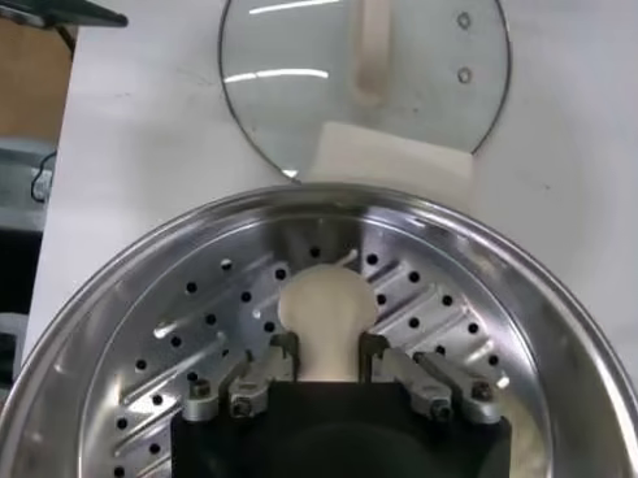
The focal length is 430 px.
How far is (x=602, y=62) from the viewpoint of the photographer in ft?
1.43

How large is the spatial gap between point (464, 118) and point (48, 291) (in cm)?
43.0

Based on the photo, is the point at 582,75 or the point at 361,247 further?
the point at 582,75

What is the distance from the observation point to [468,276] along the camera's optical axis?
0.26m

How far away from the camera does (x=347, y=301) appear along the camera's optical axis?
0.772 feet

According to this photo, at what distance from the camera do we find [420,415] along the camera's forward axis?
14.8cm

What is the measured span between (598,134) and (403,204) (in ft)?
1.13

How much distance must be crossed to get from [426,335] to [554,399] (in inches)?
2.86

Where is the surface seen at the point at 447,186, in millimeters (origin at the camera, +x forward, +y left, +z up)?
(216, -64, 26)

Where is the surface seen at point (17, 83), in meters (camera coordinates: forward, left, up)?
(1.171, 0.841, 0.433)

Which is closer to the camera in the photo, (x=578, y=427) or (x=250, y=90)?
(x=578, y=427)

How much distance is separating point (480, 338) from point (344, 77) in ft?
0.91

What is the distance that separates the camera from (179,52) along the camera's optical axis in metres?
0.42

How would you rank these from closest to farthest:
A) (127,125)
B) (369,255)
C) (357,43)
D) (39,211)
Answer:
(369,255)
(357,43)
(127,125)
(39,211)

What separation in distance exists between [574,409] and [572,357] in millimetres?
31

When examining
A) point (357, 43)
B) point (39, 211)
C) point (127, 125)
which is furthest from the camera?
point (39, 211)

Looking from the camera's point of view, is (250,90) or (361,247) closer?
(361,247)

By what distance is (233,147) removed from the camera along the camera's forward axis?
41.5cm

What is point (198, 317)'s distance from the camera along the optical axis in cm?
25.5

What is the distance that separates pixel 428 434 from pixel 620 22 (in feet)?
1.61

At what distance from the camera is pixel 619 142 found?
431mm

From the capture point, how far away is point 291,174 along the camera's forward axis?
41.1cm

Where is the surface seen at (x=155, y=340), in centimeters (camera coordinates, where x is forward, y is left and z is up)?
(25.2, 9.8, -6.1)
